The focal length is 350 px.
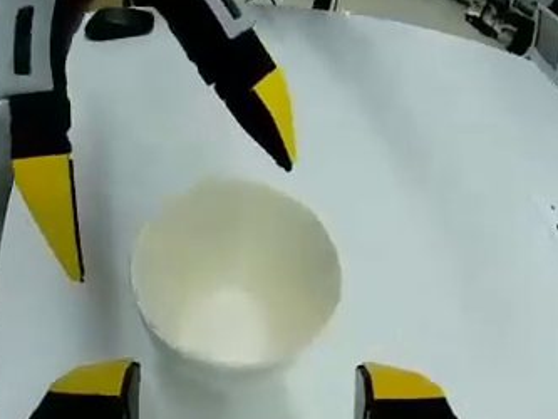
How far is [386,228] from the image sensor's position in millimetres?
296

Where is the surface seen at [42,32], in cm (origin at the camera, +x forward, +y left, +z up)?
(9.5, 8.5, 6.5)

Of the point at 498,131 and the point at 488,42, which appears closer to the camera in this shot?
the point at 498,131

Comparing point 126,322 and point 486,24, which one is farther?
point 486,24

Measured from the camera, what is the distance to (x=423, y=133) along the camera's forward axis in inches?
15.61

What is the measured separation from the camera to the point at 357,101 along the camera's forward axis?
0.405 metres

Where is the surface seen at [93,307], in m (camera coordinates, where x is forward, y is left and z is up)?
(0.204, 0.122, -0.067)

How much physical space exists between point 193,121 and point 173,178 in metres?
0.075

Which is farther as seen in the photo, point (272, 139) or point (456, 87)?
point (456, 87)

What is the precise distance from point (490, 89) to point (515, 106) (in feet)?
0.204

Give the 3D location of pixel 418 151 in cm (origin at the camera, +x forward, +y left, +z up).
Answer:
(37.2, -15.8, 6.3)

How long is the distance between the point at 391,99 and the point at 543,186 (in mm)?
267

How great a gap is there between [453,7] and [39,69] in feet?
16.056

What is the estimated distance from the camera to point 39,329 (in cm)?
18.4

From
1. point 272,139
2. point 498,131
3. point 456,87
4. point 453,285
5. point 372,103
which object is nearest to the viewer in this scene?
point 272,139

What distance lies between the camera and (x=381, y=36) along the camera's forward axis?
56.2 cm

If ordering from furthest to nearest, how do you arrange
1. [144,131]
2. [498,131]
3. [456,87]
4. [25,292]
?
[456,87] > [498,131] > [144,131] > [25,292]

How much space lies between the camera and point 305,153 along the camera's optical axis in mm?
330

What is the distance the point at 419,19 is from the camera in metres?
2.757

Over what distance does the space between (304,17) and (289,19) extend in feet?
0.113

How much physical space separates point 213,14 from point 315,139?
0.217 metres

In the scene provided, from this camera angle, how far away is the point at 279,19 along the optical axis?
0.513 metres

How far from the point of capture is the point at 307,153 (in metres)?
0.331
